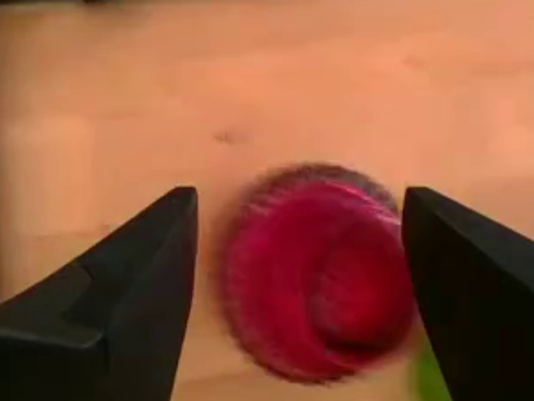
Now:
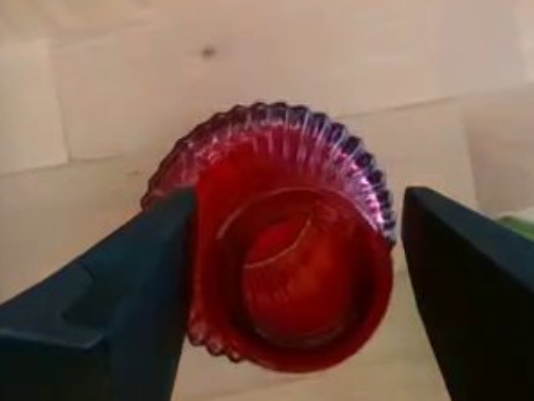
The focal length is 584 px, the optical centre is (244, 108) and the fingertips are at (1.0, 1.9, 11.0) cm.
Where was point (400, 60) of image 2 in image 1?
[391, 150]
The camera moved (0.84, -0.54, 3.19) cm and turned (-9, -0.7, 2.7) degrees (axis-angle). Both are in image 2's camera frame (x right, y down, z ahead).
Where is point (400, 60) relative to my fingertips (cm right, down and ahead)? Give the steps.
Same point in image 1: (391, 150)
Lens distortion: small
With the camera's turn undone = (391, 150) rotated by (9, 0.7, -2.7) degrees = (399, 51)
Disparity in y = 51 - 60 = -9 px, too small to triangulate
Depth by eye ≈ 22.5 cm
Right of the camera = (x - centre x) * depth / focal length = (400 - 244) * 22.5 / 584 = 6.0 cm
Down from the camera = (y - centre y) * depth / focal length = (60 - 108) * 22.5 / 584 = -1.8 cm
Offset = (right, down, depth) - fingertips = (6.0, -1.8, 22.5) - (1.0, 1.9, 11.0) = (5.0, -3.7, 11.5) cm
Would closing now pinch that exact spot? no
